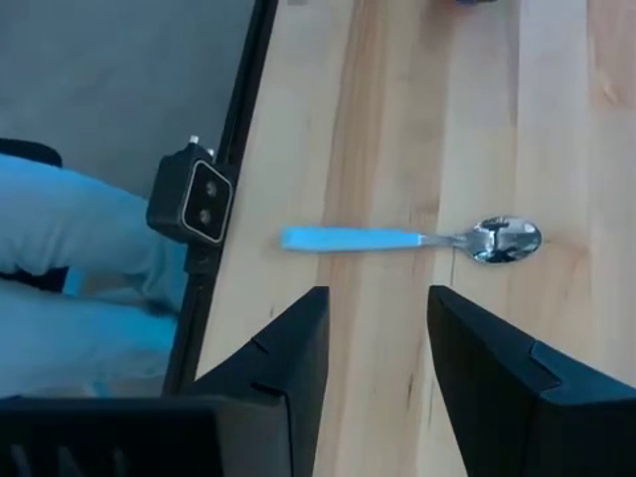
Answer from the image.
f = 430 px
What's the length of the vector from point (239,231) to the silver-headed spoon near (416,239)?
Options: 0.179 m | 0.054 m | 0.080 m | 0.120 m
0.120 m
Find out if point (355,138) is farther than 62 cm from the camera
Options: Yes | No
No
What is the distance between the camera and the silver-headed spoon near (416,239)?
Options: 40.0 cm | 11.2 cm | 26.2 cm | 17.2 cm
26.2 cm
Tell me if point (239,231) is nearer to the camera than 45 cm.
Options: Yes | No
Yes
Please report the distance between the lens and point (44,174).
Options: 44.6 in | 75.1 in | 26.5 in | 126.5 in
26.5 in
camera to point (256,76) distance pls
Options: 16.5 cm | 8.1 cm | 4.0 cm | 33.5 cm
33.5 cm
